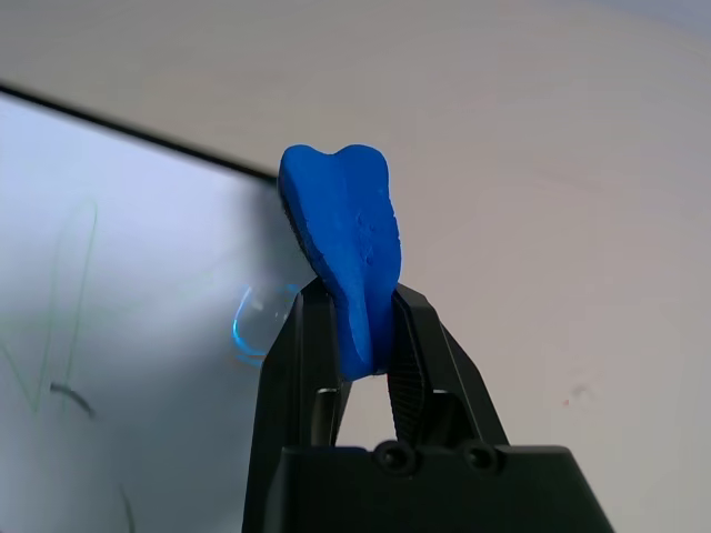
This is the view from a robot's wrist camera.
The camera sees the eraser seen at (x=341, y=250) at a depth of 117 millimeters.
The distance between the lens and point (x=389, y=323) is 117 millimeters.
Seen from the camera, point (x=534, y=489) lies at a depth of 62 millimeters.
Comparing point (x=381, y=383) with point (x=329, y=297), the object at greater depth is point (x=381, y=383).
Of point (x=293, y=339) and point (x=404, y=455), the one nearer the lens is point (x=404, y=455).
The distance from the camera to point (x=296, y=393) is 82 millimeters.
